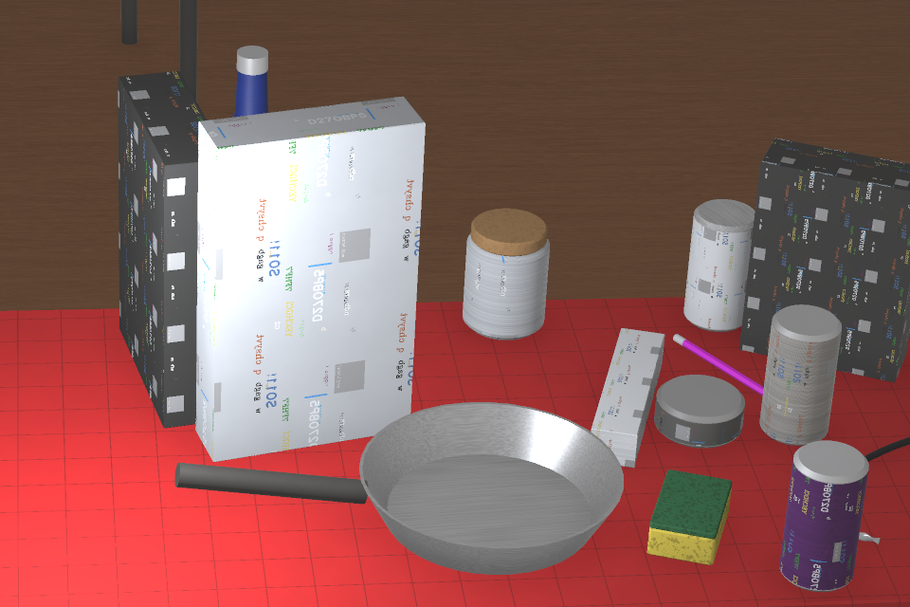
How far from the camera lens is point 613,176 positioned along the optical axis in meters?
4.669

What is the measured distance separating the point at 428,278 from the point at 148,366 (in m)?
1.567

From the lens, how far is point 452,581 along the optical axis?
2.586 meters

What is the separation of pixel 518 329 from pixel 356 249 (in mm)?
317

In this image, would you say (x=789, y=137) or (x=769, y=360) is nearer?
(x=769, y=360)

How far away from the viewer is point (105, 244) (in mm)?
4395

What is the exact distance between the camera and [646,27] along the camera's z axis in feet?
16.957

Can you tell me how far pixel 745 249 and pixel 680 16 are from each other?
7.625ft

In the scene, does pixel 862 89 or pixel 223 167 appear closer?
pixel 223 167

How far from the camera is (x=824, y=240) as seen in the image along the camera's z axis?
2.869 meters

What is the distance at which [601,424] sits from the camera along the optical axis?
9.036 feet

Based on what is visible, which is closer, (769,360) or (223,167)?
(223,167)

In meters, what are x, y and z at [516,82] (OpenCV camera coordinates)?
(0.103, -0.373, 4.952)

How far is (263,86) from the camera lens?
2.809 metres

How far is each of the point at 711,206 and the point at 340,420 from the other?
0.466 meters

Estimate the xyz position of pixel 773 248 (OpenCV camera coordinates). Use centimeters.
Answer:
(31.3, -5.4, 289.2)

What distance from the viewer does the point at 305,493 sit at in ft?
8.584
